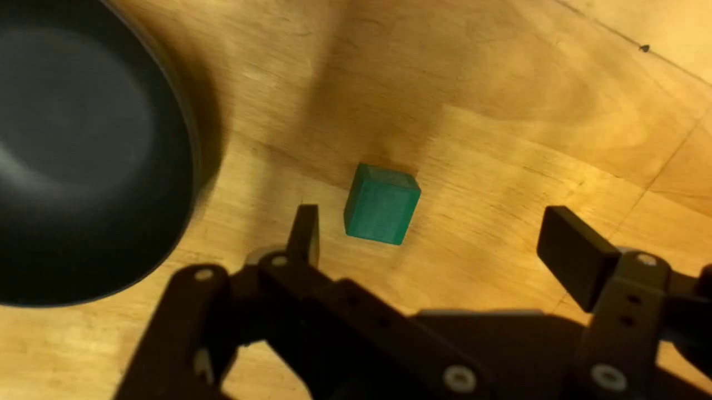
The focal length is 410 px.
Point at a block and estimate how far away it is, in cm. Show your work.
Pixel: (382, 208)
Opposite edges: (373, 241), (390, 169)
Size in pixels = sqrt((390 - 373)^2 + (241 - 169)^2) = 74 px
Physical size: about 4.6 cm
Depth = focal length * physical size / size in pixels = 410 * 4.6 / 74 = 25.5 cm
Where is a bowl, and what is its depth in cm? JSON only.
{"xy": [83, 221], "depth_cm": 24.6}
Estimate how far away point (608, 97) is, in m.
0.253
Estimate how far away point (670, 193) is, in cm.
28.2
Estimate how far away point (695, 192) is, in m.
0.284
